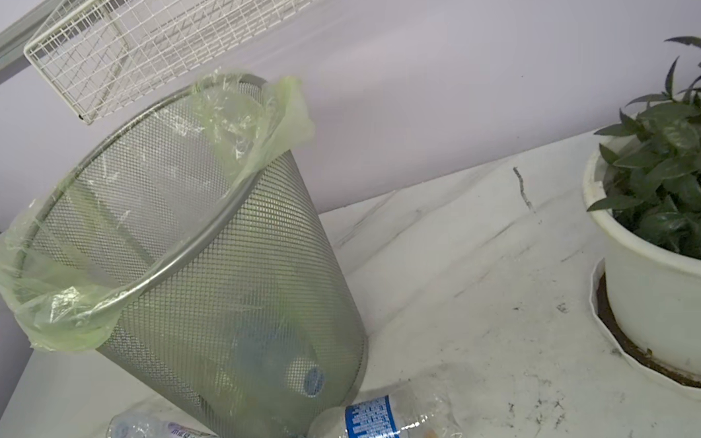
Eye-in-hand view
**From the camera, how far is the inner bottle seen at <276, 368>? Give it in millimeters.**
It's about 365 millimeters away.

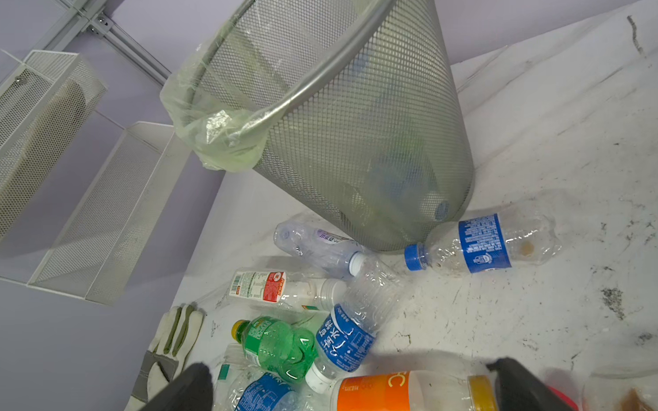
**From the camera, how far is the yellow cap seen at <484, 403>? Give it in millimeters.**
It's about 255 millimeters away.

